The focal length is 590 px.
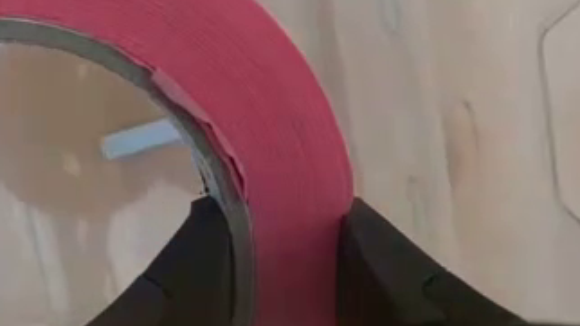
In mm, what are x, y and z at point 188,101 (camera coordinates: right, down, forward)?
(-16, -9, 87)

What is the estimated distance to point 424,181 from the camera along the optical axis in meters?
0.26

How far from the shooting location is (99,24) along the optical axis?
8.1 cm

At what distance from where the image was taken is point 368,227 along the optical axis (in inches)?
3.68

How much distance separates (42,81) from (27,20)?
0.14 m

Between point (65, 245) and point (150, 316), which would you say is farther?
point (65, 245)

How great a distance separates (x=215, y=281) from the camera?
73mm

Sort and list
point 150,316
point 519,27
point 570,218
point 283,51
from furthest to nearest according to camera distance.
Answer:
point 570,218 → point 519,27 → point 283,51 → point 150,316

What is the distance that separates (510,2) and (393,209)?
4.00 inches

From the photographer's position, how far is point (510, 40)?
26.3 centimetres

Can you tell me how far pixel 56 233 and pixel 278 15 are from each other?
0.400 feet

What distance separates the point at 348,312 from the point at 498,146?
20.6 cm

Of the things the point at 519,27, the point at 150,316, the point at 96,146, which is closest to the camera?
the point at 150,316

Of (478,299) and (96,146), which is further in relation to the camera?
(96,146)

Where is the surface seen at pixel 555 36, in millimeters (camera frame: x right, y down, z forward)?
(115, -56, 269)

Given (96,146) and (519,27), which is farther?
(519,27)

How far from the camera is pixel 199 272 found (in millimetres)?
75

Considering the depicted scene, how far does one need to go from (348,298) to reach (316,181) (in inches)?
0.75

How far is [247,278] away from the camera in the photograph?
0.09 meters

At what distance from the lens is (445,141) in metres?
0.26

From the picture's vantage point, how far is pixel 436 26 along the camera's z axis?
25.1 cm

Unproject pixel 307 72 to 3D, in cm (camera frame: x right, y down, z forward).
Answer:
(0.2, -1.4, 9.2)

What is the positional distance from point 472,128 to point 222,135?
0.647ft
